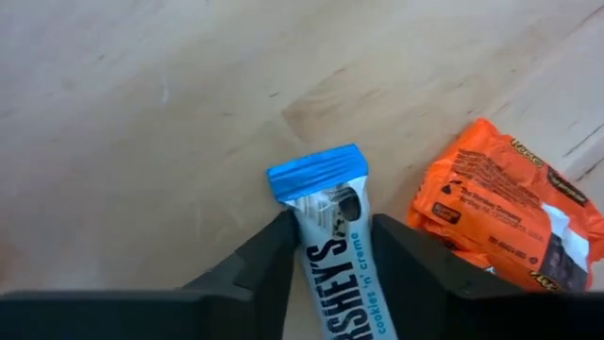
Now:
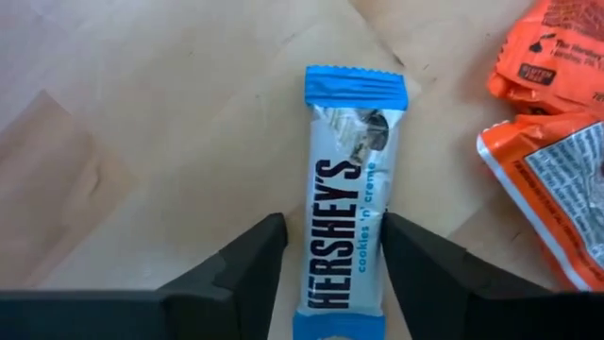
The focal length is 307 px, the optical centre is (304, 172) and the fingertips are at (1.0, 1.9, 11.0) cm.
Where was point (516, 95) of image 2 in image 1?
[430, 228]
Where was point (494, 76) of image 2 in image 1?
[412, 210]
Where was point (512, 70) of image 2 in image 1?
[427, 206]
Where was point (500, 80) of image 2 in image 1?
[417, 214]
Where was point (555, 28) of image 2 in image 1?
[461, 176]
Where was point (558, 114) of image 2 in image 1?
[462, 250]
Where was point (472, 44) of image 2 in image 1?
[396, 174]
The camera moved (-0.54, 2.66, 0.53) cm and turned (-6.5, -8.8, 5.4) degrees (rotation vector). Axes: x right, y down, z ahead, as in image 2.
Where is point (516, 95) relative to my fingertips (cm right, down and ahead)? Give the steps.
Match in image 1: (430, 228)
Lens distortion: small
Corrected for the turn = (430, 228) rotated by (6.5, 8.8, -5.4) degrees = (491, 180)
Shift in y = 180 - 95 = 85 px
Pixels from centre = 180 - 172 = 8 px
Depth = (focal length * move down - pixels from centre * move ahead) / shift = (307 * 2.66 - 8 * 0.53) / 85 = (816.62 - 4.24) / 85 = 812.38 / 85 = 9.6 cm
Right of the camera = (x - centre x) * depth / focal length = (516 - 304) * 9.6 / 307 = 6.6 cm
Down from the camera = (y - centre y) * depth / focal length = (95 - 172) * 9.6 / 307 = -2.4 cm
Offset = (right, down, depth) - fingertips = (6.6, -2.4, 9.6) - (1.0, 1.9, 11.0) = (5.6, -4.3, -1.4) cm
Would closing now pinch that exact spot? no
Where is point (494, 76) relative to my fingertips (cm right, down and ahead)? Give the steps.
Match in image 1: (412, 210)
Lens distortion: small
Corrected for the turn = (412, 210) rotated by (6.5, 8.8, -5.4) degrees = (469, 163)
Shift in y = 163 - 76 = 87 px
Pixels from centre = 163 - 172 = -9 px
Depth = (focal length * move down - pixels from centre * move ahead) / shift = (307 * 2.66 - (-9) * 0.53) / 87 = (816.62 - (-4.77)) / 87 = 821.39 / 87 = 9.4 cm
Right of the camera = (x - centre x) * depth / focal length = (494 - 304) * 9.4 / 307 = 5.8 cm
Down from the camera = (y - centre y) * depth / focal length = (76 - 172) * 9.4 / 307 = -2.9 cm
Offset = (right, down, depth) - fingertips = (5.8, -2.9, 9.4) - (1.0, 1.9, 11.0) = (4.8, -4.8, -1.6) cm
Would closing now pinch that exact spot? no
